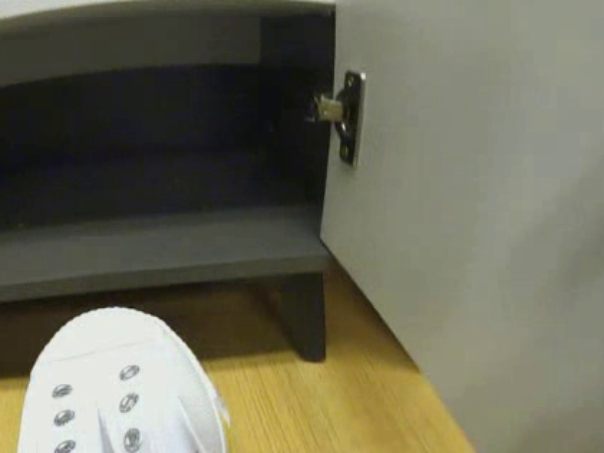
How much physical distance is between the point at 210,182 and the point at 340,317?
201mm

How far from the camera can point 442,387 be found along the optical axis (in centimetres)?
20.0

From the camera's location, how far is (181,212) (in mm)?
365

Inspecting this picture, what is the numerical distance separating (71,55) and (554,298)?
56.0cm

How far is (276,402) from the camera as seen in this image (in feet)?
1.129

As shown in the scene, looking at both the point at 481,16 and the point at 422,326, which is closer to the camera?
the point at 481,16

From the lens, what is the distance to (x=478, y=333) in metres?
0.180

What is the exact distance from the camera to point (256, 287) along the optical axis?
0.496 meters

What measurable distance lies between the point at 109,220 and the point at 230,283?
18.6 cm

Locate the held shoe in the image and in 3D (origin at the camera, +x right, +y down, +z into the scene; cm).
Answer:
[118,440], at (-6.1, 8.2, 13.0)

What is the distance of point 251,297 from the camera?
0.478 metres

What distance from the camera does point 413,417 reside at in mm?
343

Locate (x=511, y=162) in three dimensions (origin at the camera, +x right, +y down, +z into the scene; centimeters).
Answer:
(7.9, -3.0, 15.8)

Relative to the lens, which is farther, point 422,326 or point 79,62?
point 79,62

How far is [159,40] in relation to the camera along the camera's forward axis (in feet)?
1.667

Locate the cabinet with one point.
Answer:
(46, 261)

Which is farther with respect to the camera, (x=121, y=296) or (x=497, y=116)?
(x=121, y=296)

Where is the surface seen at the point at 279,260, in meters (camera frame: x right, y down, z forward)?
(-0.015, 0.026, 0.311)

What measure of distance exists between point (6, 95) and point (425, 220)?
51.7 cm
